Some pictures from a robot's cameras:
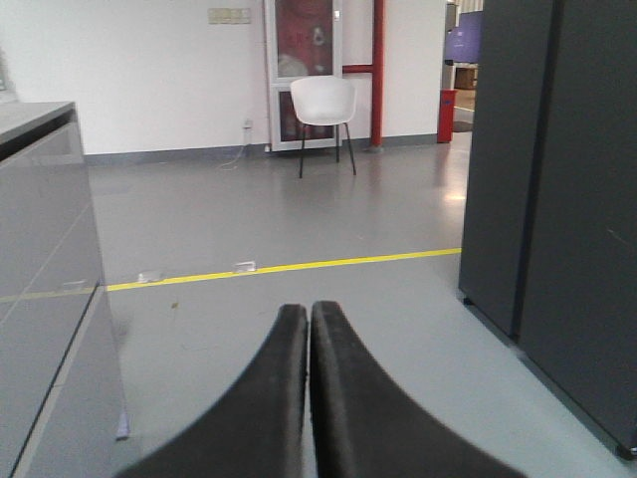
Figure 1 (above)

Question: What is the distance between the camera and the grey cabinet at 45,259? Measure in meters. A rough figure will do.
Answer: 0.8 m.

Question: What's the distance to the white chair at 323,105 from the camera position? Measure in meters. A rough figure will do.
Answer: 3.9 m.

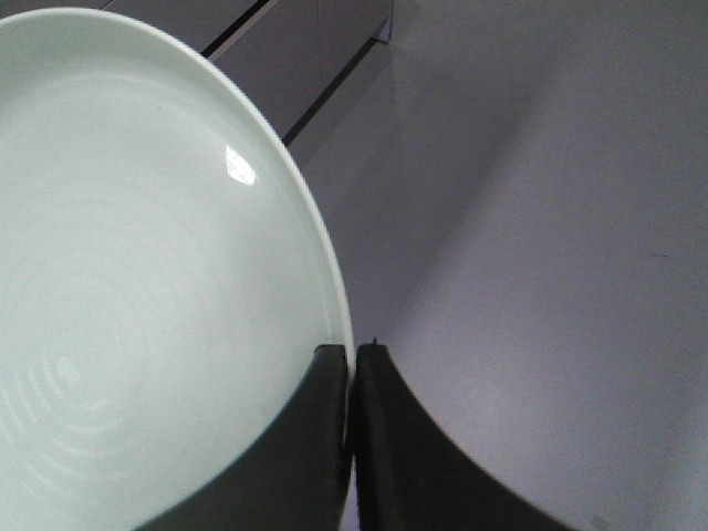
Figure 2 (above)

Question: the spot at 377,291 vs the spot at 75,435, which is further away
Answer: The spot at 377,291.

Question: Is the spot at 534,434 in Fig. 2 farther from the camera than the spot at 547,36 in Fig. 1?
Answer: No.

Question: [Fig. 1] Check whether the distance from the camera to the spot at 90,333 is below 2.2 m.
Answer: Yes.

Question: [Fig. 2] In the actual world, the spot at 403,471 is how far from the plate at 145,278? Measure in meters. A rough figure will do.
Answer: 0.1 m.

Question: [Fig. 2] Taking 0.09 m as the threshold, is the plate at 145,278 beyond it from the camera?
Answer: Yes.

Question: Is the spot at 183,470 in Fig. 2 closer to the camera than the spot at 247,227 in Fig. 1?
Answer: Yes.

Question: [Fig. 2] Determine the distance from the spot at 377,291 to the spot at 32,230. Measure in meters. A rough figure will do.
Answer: 1.1 m.

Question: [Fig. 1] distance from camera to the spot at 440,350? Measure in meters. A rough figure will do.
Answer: 1.7 m.

